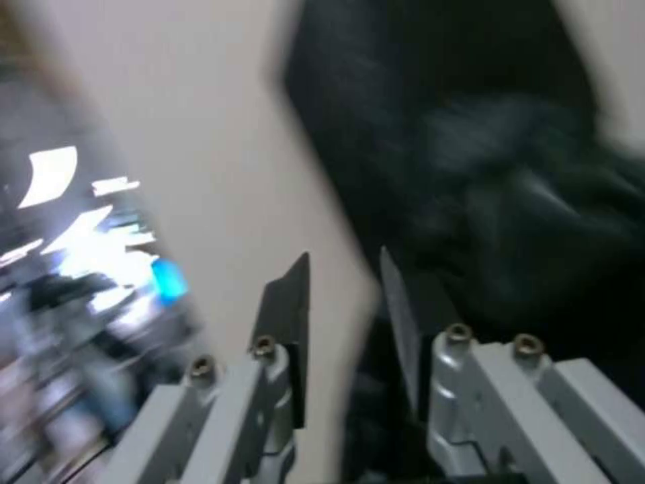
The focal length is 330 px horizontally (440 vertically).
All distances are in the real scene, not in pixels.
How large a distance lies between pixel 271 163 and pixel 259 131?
0.147 ft

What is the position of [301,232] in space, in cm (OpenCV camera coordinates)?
(-4.0, -1.4, 58.9)

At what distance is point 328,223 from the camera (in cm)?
56.3

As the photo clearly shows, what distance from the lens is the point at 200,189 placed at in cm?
65.3

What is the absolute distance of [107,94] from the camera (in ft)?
2.263

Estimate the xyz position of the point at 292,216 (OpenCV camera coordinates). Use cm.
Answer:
(-5.5, -3.7, 58.6)

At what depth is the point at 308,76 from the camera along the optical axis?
46.6 centimetres

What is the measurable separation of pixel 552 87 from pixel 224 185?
0.522m

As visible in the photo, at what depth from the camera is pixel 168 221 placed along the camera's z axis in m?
0.716

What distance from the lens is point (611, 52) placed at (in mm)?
373

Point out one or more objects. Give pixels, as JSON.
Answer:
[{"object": "bag", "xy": [497, 222]}]

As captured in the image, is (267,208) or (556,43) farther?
(267,208)

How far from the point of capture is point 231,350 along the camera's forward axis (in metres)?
0.748

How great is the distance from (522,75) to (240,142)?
432mm

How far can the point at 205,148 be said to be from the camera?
2.030 feet

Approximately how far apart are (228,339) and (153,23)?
502 mm

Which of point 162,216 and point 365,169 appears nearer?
point 365,169
